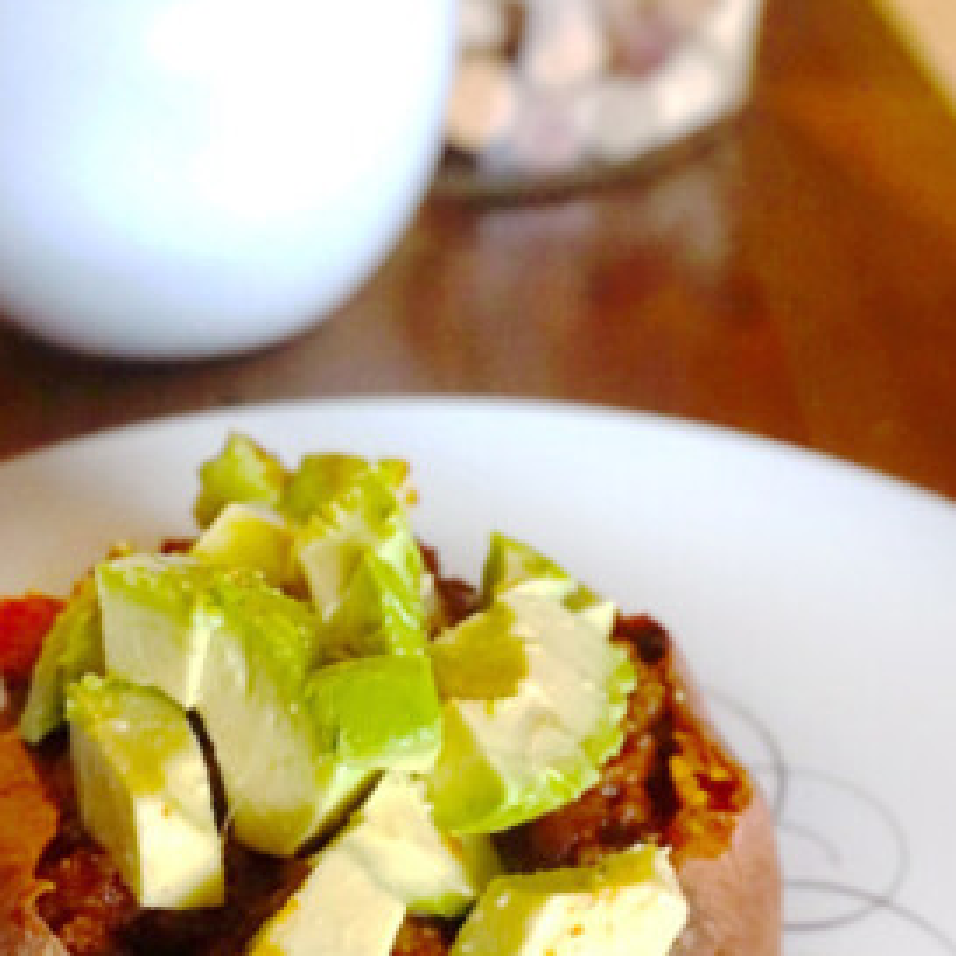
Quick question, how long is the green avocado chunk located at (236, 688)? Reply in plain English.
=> The overall length of the green avocado chunk located at (236, 688) works out to 1.8 inches.
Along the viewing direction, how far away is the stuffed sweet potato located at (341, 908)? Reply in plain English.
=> The picture puts the stuffed sweet potato located at (341, 908) at a depth of 14.3 inches.
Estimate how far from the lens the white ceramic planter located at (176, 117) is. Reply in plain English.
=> The white ceramic planter located at (176, 117) sits 19.4 inches from the camera.
